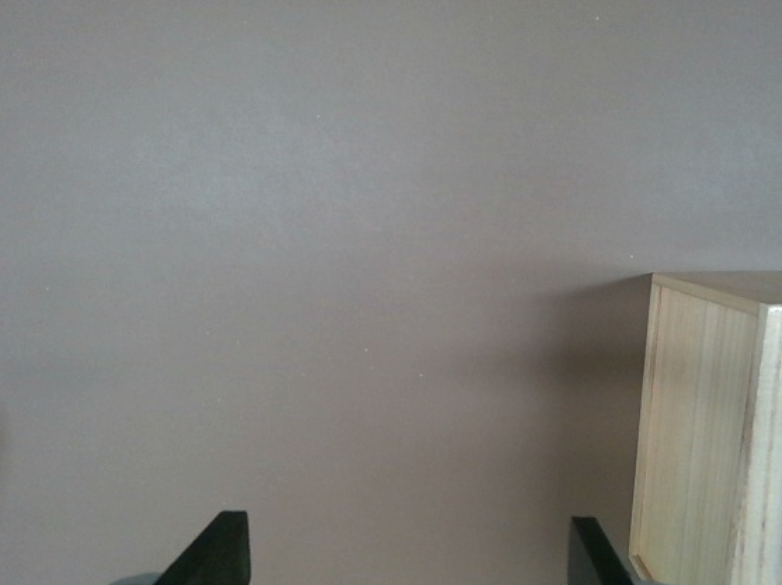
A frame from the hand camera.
Measured against the claw, the block lies right.
Depth-wise, along the approach, the block lies in front of the fingers by 24.2 cm.
